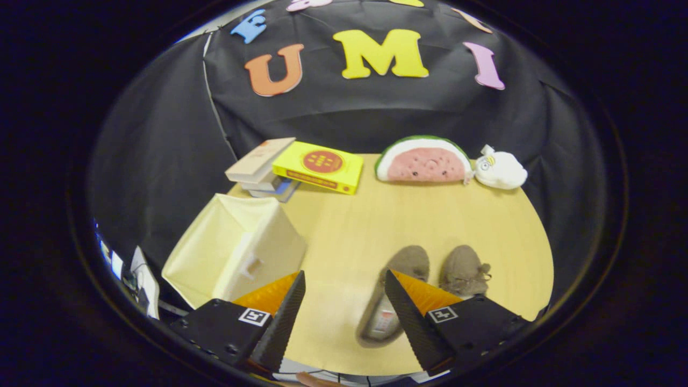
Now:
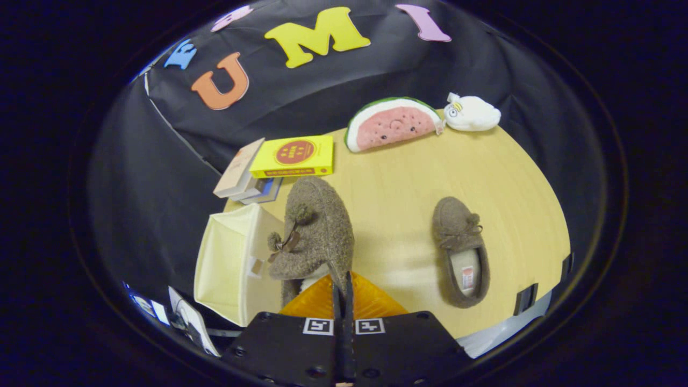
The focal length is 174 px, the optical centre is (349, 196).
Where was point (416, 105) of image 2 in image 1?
[454, 150]
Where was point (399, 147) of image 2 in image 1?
[425, 187]
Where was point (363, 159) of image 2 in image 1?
[387, 189]
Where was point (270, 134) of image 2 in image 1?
[301, 136]
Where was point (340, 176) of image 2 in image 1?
[361, 199]
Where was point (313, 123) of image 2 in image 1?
[346, 139]
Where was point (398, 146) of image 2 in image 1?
[424, 186]
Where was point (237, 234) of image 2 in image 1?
[236, 224]
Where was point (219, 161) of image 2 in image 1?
[240, 145]
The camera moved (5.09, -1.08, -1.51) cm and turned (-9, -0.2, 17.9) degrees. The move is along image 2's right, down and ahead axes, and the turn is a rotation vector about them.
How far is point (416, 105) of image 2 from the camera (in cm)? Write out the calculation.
Match in image 1: (454, 150)
Lens distortion: too large to triangulate
Depth by eye ≈ 40.9 cm
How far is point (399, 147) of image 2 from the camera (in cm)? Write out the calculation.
Match in image 1: (425, 187)
Lens distortion: too large to triangulate
Depth by eye ≈ 50.1 cm
